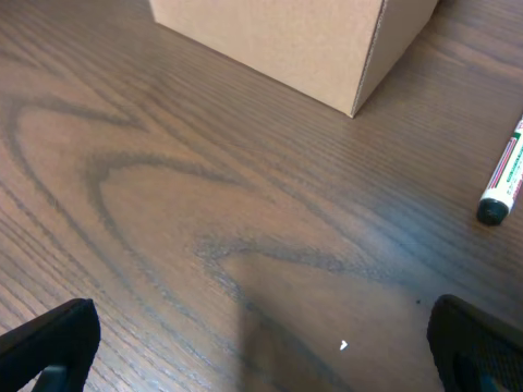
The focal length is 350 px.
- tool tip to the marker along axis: 5.1in
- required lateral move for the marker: right
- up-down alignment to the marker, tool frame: 0.4in up
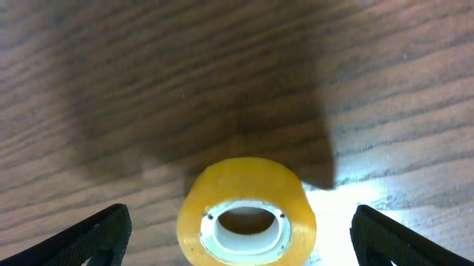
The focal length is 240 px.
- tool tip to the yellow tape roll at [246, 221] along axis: 0.5in
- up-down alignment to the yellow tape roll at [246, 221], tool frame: 0.6in down
